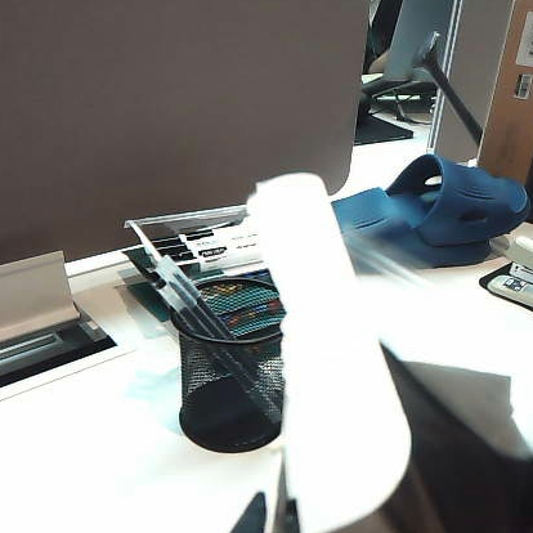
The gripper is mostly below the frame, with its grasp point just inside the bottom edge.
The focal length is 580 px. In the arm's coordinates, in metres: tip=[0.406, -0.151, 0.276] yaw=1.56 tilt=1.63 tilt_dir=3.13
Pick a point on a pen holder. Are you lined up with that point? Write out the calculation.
Pen holder: at (231, 376)
Spot straight below the gripper: (274, 515)
Gap right in the picture ~ -0.072 m
Gap up in the picture ~ 0.317 m
Picture right, in the arm's axes = (cos(yaw), sin(yaw)) = (cos(1.56), sin(1.56)) = (0.011, 1.000)
Picture up, in the arm's axes = (-sin(yaw), cos(yaw)) = (-1.000, 0.011)
Move = gap right * picture right + gap up * picture up = -0.072 * (0.011, 1.000) + 0.317 * (-1.000, 0.011) = (-0.318, -0.069) m
Goal = tip + move = (0.406, -0.151) + (-0.318, -0.069) = (0.088, -0.220) m
Distance to move = sqrt((-0.318)**2 + (-0.069)**2) = 0.325 m
Lined up (within 0.02 m)? 0.325 >= 0.02, so no
